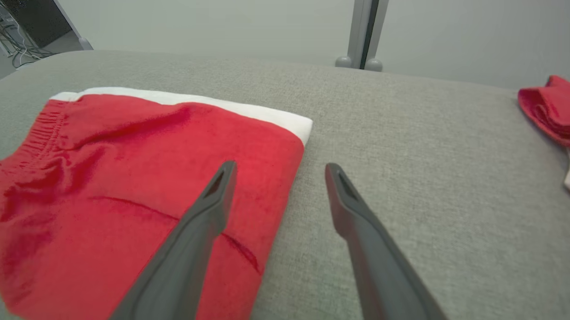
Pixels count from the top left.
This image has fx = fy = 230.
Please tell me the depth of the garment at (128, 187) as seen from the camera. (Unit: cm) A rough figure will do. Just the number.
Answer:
12
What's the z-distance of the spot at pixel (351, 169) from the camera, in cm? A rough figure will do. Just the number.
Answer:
16
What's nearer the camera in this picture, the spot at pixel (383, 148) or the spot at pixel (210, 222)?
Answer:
spot at pixel (210, 222)
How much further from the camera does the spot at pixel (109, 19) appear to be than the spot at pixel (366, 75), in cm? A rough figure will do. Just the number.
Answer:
42
